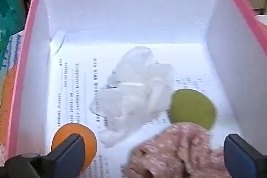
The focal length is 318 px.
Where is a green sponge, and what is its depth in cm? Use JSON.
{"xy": [192, 107], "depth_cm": 30.3}
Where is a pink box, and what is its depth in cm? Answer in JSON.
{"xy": [266, 54], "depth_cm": 26.6}
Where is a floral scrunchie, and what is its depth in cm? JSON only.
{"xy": [181, 168], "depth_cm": 24.9}
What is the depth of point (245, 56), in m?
0.31
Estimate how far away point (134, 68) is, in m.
0.31
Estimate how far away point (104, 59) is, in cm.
37.5
